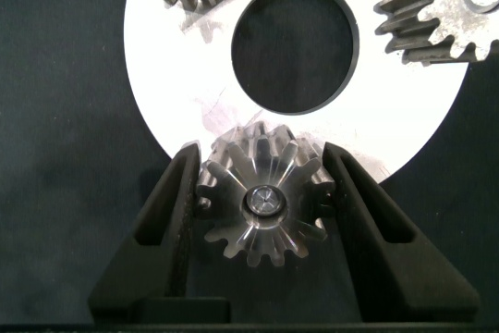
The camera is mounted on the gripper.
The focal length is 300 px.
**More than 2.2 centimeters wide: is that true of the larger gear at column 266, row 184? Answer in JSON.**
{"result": true}

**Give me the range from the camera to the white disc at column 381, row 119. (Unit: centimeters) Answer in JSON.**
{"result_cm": 12.6}

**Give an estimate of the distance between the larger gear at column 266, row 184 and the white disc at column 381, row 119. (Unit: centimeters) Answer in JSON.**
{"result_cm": 6.3}

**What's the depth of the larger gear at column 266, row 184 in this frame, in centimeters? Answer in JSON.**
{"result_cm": 10.1}

